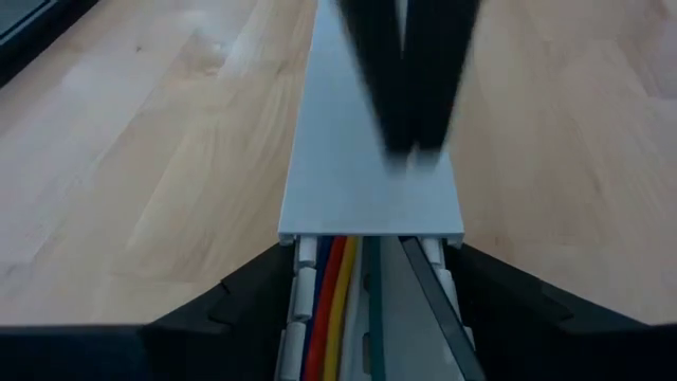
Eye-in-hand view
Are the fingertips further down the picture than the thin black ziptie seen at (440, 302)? No.
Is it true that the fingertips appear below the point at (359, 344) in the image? No.
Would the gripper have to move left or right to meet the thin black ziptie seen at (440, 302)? With the gripper as reference, the thin black ziptie seen at (440, 302) sits to the right.
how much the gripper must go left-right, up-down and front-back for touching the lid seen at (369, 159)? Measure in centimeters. The arm brings its fingertips to the lid seen at (369, 159) by translating the gripper 0.1 cm left, 2.9 cm up and 0.9 cm forward.
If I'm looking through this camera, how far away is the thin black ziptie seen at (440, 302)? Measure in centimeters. Relative to the camera, the thin black ziptie seen at (440, 302) sits at a depth of 8.5 cm.
